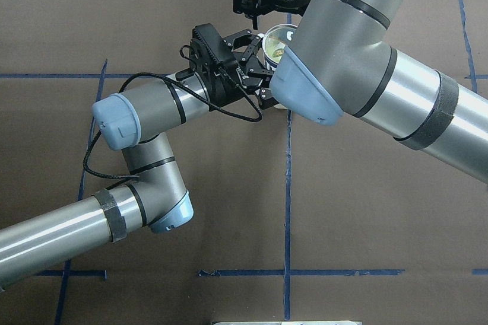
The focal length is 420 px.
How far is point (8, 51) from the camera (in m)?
0.91
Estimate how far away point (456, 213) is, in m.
0.80
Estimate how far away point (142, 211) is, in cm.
64.2
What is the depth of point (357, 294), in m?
0.74
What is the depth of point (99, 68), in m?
0.90
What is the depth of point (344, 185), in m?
0.81
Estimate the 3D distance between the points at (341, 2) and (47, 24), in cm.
85.2
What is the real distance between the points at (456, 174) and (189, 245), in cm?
53.4
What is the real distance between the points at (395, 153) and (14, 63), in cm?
83.5
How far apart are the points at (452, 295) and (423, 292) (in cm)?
5.1
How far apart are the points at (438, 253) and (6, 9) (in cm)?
106.4
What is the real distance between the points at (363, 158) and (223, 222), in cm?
29.9
